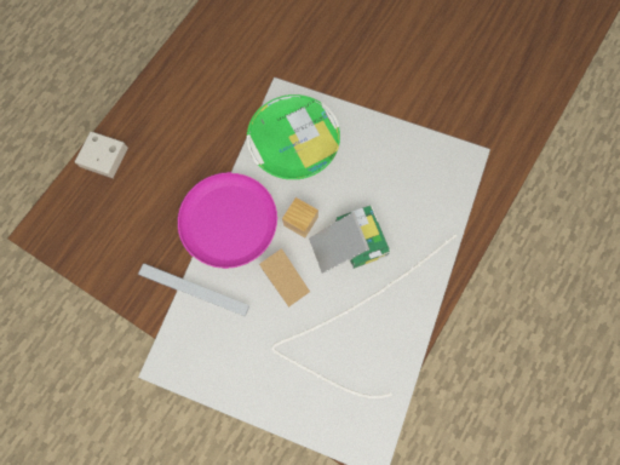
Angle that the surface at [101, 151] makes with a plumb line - 90 degrees
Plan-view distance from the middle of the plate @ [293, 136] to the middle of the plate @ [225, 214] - 7.8 inches
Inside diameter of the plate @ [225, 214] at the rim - 6.7 inches
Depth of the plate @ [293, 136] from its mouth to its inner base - 0.4 inches
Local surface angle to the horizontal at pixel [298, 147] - 0 degrees
